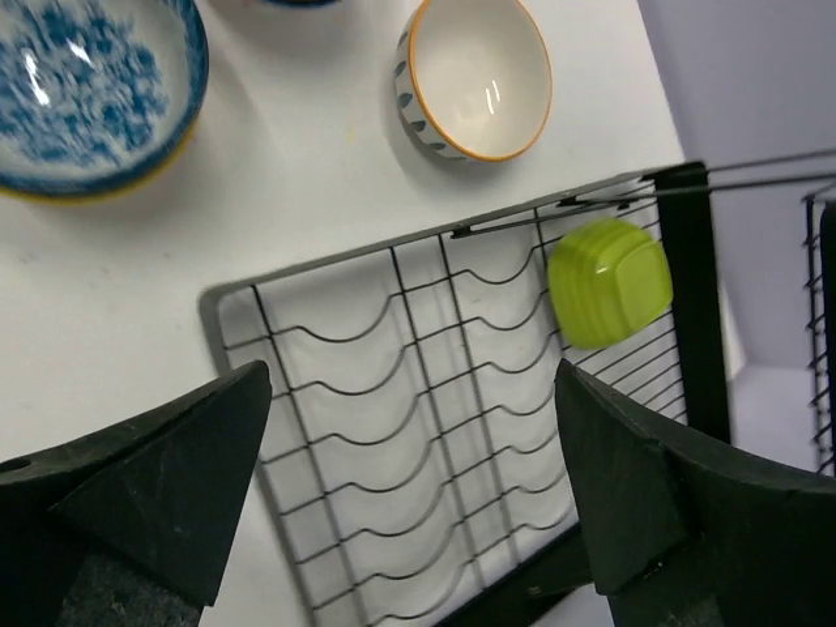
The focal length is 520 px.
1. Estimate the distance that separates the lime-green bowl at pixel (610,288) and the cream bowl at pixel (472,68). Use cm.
Around 18.9 cm
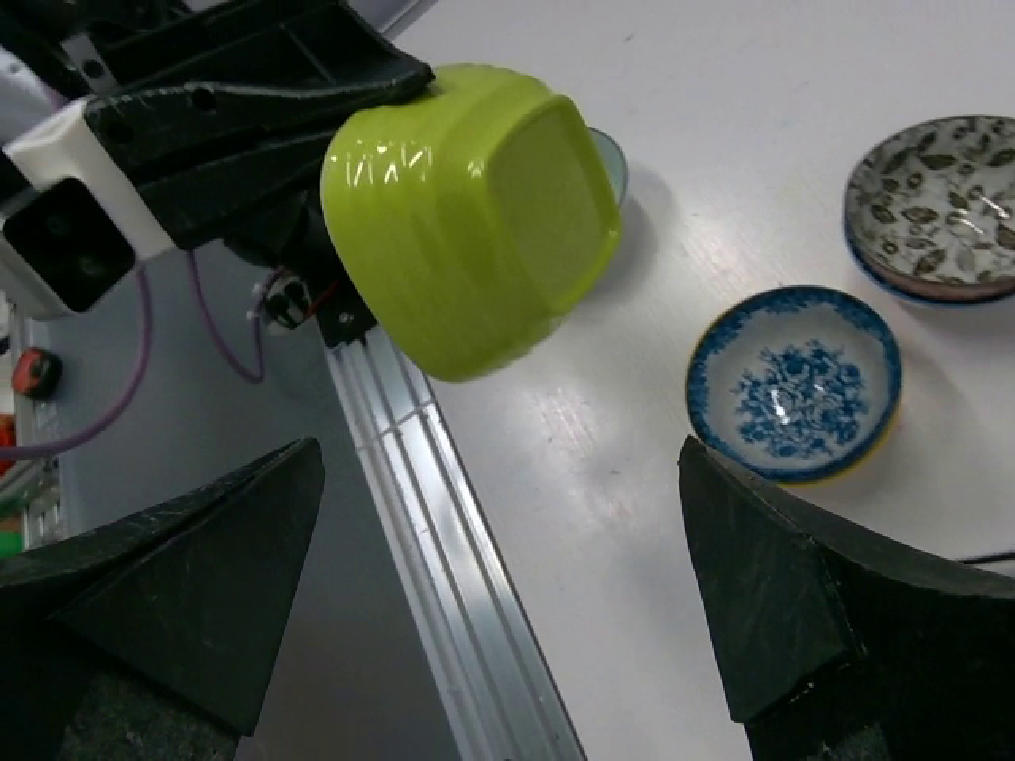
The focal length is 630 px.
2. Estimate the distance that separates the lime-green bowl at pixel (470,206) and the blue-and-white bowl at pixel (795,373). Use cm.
Around 29.9 cm
